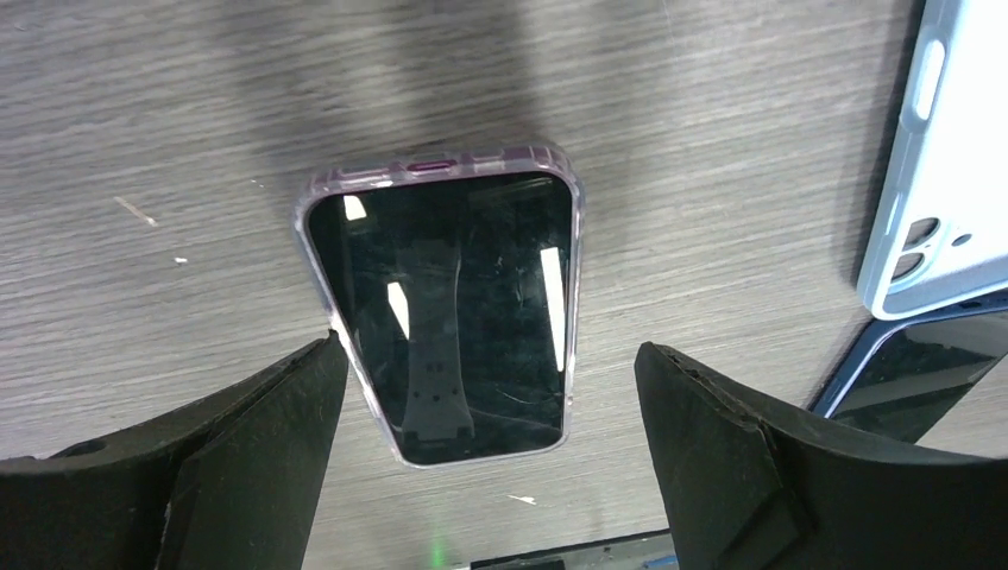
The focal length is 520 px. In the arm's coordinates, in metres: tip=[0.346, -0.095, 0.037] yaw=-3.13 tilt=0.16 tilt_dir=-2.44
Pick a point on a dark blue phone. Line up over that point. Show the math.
Dark blue phone: pixel (921, 356)
Spot straight below the gripper: (487, 310)
Offset right in the picture ≈ 0.186 m
Offset up in the picture ≈ -0.056 m
Picture right, in the arm's axes = (cos(yaw), sin(yaw)) = (cos(-3.13), sin(-3.13)) = (-1.000, -0.012)
Picture up, in the arm's axes = (-sin(yaw), cos(yaw)) = (0.012, -1.000)
Move = offset right × picture right + offset up × picture up = 0.186 × (-1.000, -0.012) + (-0.056) × (0.012, -1.000) = (-0.187, 0.054) m
New position = tip + move = (0.346, -0.095) + (-0.187, 0.054) = (0.159, -0.041) m
Distance to move = √((-0.187)² + 0.054²) = 0.195 m
Lined up before moving (within 0.02 m)? 0.195 ≥ 0.02, so no
